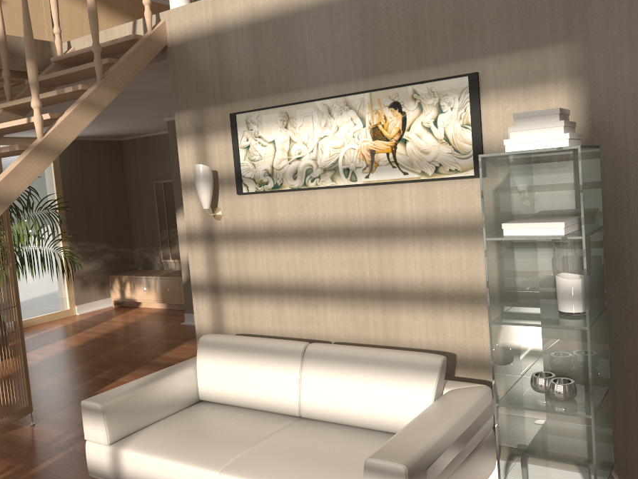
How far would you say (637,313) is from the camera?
2.71 metres

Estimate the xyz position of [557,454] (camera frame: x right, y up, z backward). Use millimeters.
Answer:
(1004, -905, -2685)

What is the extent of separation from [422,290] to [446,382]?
511 mm

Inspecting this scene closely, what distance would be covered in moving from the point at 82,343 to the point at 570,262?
5811 millimetres

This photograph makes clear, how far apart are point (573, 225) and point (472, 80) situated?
945 millimetres

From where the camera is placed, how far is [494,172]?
2477 mm

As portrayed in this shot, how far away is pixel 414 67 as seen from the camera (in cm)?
312

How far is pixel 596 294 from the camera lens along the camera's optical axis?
234cm

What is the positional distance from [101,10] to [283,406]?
15.2 feet

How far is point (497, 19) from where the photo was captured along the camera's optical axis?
9.42 ft

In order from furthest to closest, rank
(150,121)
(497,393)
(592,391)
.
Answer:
(150,121)
(497,393)
(592,391)

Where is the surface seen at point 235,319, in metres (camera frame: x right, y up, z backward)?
(-0.53, -0.50, -3.99)

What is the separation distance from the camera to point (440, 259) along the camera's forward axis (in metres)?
3.17

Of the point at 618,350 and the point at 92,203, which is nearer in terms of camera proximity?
the point at 618,350

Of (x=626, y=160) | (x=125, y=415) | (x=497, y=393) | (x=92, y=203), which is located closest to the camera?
(x=497, y=393)

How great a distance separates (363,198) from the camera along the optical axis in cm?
337

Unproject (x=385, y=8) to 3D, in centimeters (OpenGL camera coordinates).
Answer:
(34, 116, -317)

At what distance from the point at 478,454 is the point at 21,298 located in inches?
272

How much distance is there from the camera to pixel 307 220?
3.59m

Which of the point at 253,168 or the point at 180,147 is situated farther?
the point at 180,147

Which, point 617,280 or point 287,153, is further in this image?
point 287,153

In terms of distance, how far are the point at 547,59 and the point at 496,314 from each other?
117 centimetres

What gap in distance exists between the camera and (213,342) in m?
3.51
